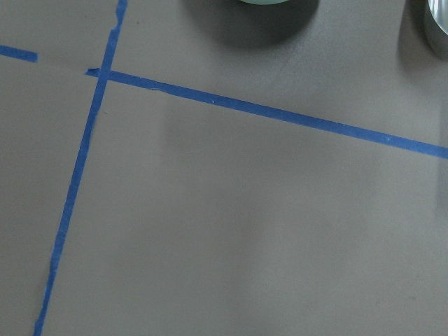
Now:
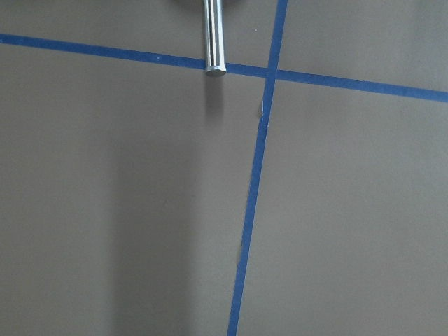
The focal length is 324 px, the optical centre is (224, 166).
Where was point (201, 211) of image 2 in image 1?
[419, 316]
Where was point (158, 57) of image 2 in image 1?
[388, 138]
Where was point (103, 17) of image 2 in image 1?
[330, 90]
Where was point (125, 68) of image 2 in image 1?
[349, 146]
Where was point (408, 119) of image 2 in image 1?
out of view
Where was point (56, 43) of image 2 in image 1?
[274, 111]
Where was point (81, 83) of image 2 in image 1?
[297, 157]
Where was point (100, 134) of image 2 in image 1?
[311, 214]
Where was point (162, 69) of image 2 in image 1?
[390, 152]
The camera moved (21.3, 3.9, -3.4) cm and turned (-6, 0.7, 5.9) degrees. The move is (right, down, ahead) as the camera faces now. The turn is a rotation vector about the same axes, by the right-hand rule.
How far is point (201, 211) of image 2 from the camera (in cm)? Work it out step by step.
Same point in image 1: (419, 316)
Lens distortion: small
With the camera's turn undone = (419, 316) rotated by (6, -0.7, -5.9) degrees = (418, 256)
Parallax in x = 418 - 201 = 217 px
Pixels from centre = 418 - 224 = 194 px
Depth = (focal length * move right - pixels from centre * move ahead) / parallax = (324 * 21.3 - 194 * (-3.4)) / 217 = (6901.2 - (-659.6)) / 217 = 7560.8 / 217 = 34.8 cm
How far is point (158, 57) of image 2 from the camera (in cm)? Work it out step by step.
Same point in image 1: (388, 138)
Lens distortion: small
With the camera's turn undone = (388, 138) rotated by (6, -0.7, -5.9) degrees = (380, 87)
Parallax in x = 380 - 158 = 222 px
Pixels from centre = 380 - 224 = 156 px
Depth = (focal length * move right - pixels from centre * move ahead) / parallax = (324 * 21.3 - 156 * (-3.4)) / 222 = (6901.2 - (-530.4)) / 222 = 7431.6 / 222 = 33.5 cm
